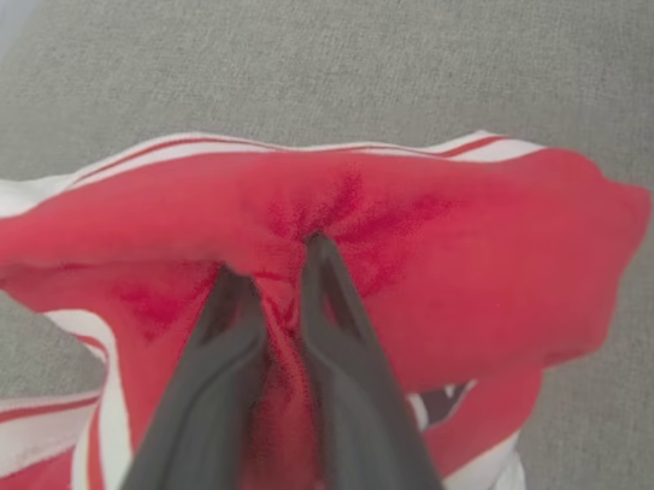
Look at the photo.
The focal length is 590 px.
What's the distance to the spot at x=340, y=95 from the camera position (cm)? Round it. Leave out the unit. 29
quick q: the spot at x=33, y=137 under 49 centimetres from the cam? yes
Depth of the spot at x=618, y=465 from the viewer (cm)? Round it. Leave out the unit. 21
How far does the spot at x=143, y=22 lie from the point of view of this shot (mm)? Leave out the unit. 338
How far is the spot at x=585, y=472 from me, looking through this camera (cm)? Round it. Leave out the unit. 21
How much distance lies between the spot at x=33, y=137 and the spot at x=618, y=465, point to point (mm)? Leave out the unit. 318
